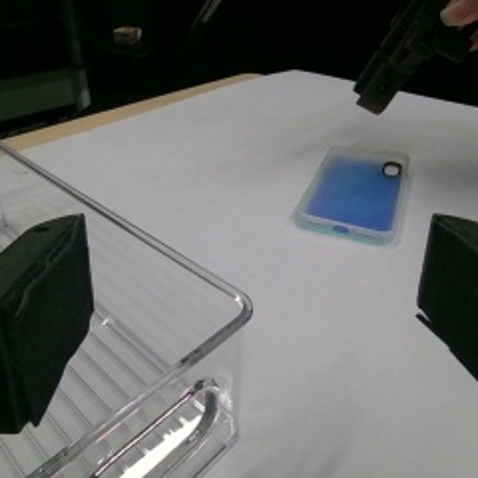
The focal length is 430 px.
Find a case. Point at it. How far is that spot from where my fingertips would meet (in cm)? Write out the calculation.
Where the fingertips would meet: pixel (264, 247), depth ≈ 11.2 cm
Case: pixel (357, 196), depth ≈ 36.0 cm
Ahead = object depth - fingertip depth = 36.0 - 11.2 = 24.8 cm
Right of the fingertips ≈ 9.9 cm
Down from the fingertips ≈ -3.8 cm
Straight-line distance = √(ahead² + right² + down²) = √(24.8² + 9.9² + (-3.8)²) = 27.0 cm
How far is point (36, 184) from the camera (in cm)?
25.1
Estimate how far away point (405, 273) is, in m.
0.280
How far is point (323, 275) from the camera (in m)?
0.278
